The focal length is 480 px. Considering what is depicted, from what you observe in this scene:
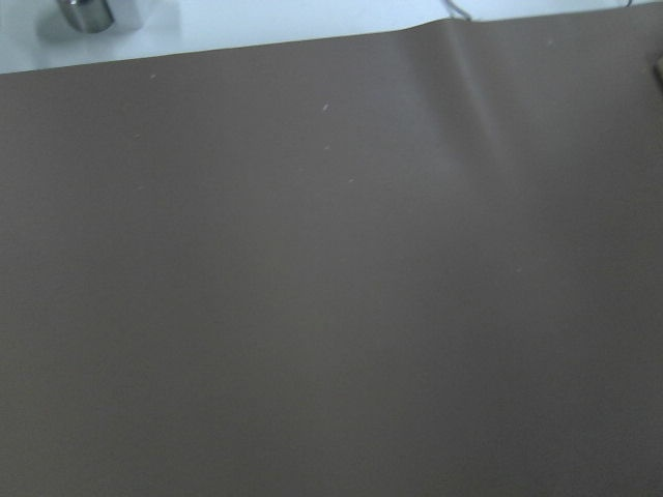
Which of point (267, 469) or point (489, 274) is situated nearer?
point (267, 469)

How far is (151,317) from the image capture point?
39.2 cm

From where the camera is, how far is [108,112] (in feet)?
1.364

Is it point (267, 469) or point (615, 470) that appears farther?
point (615, 470)

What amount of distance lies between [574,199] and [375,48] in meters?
0.230

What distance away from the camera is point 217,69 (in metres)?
0.430

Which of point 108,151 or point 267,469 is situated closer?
point 267,469

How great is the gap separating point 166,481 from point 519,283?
0.332 m

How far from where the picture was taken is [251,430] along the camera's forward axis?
0.386 m

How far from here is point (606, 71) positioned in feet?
1.527

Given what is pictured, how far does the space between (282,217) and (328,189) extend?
0.156 feet

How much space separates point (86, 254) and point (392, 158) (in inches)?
10.67

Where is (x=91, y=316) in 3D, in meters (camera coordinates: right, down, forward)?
(-0.194, 0.052, 0.388)

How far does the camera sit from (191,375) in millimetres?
388

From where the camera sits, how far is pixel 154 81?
424 millimetres

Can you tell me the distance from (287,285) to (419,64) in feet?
0.782

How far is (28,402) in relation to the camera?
1.223 ft

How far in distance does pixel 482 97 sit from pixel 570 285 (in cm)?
18.9

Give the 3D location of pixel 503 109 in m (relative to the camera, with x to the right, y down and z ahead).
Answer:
(0.160, -0.133, 0.449)

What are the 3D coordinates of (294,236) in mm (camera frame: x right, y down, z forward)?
(-32, -13, 412)

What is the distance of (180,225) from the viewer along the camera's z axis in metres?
0.405
